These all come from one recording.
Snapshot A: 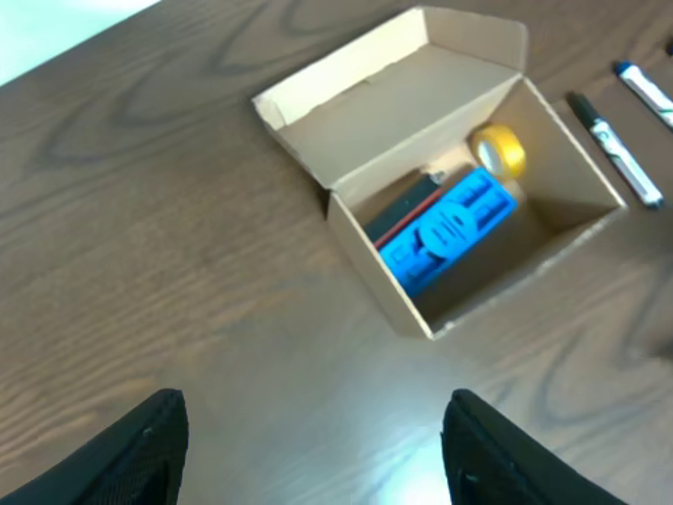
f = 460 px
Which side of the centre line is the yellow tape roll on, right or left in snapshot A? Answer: Right.
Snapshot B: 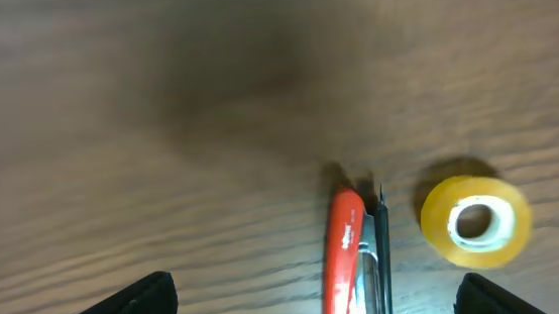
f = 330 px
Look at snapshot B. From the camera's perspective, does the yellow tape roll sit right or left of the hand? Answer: Right.
